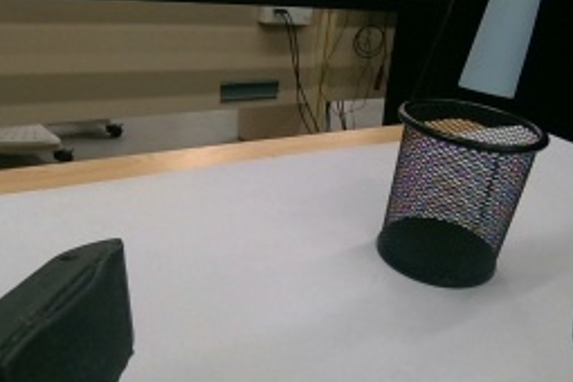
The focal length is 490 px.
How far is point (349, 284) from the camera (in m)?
0.30
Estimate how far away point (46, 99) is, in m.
1.29
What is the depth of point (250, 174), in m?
0.44
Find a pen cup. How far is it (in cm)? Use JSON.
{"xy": [468, 147], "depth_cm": 26.4}
